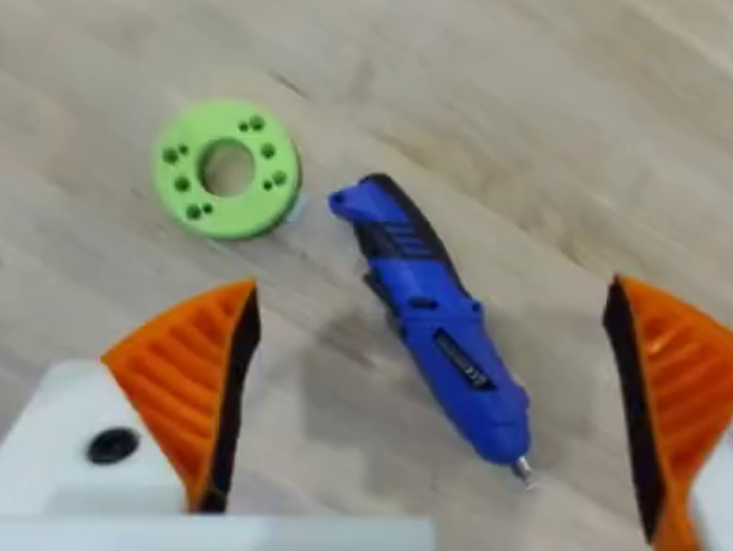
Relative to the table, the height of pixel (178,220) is 19 mm.
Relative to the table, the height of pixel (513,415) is 49 mm.
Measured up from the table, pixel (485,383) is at 54 mm.
